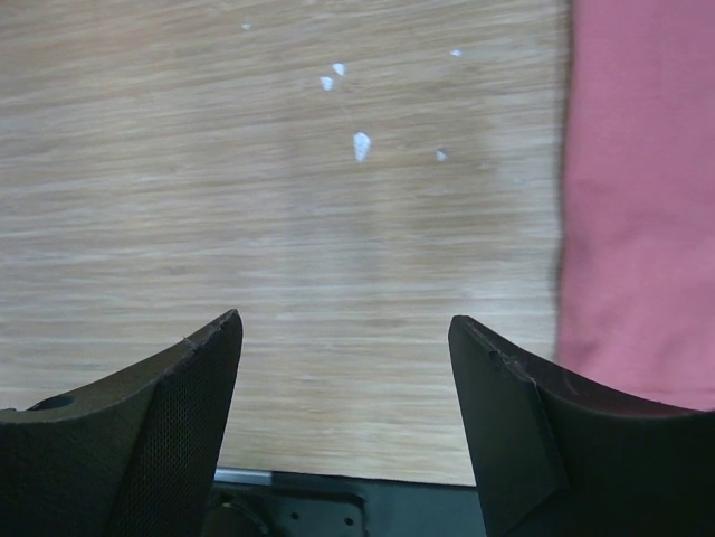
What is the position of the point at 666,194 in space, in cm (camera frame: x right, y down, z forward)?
(15.9, -4.0, 22.4)

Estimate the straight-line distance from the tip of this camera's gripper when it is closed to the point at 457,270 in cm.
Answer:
12.8

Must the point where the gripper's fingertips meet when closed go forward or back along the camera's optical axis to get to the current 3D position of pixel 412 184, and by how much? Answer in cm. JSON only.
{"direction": "forward", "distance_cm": 10.6}

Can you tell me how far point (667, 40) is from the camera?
0.687 ft

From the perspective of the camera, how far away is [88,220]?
12.23 inches

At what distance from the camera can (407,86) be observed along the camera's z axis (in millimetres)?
244

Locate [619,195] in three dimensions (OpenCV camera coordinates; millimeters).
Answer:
(138, -40, 229)

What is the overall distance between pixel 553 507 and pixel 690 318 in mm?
215

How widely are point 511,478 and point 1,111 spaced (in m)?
0.389

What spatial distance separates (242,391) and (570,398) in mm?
271

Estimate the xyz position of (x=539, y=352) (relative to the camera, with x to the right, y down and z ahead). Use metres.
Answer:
(0.107, 0.049, 0.260)

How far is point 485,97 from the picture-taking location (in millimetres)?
236

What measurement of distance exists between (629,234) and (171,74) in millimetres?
285

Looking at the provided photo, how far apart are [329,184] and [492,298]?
0.119 m

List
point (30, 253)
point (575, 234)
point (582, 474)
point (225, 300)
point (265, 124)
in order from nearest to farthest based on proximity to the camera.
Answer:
point (582, 474) → point (575, 234) → point (265, 124) → point (225, 300) → point (30, 253)

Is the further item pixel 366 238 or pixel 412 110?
pixel 366 238

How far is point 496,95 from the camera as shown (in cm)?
23.5

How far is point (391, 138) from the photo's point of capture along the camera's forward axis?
0.252 m

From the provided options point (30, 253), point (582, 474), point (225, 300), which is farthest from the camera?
point (30, 253)

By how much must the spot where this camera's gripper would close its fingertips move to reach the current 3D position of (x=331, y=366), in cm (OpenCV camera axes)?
(-1.5, 4.5, 14.3)

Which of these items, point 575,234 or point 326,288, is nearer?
point 575,234

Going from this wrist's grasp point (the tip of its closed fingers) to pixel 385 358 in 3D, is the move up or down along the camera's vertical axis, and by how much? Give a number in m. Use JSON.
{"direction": "down", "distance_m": 0.038}

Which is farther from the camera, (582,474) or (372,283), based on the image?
(372,283)

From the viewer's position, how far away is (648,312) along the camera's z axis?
0.782ft

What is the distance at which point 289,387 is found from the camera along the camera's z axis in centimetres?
30.3

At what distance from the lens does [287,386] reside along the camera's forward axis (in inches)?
11.95

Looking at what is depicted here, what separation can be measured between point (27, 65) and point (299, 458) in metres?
0.330
